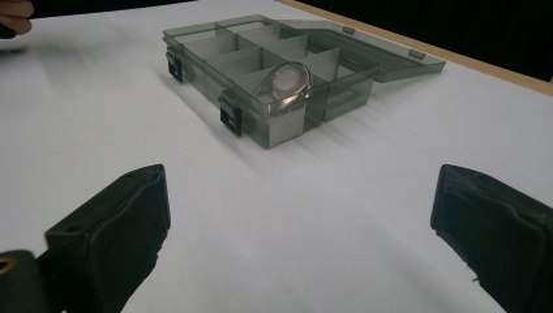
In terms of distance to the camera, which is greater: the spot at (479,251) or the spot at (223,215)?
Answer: spot at (223,215)
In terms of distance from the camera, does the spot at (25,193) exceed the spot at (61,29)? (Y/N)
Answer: N
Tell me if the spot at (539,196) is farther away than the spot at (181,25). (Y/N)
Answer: N
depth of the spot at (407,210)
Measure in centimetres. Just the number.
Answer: 18.2
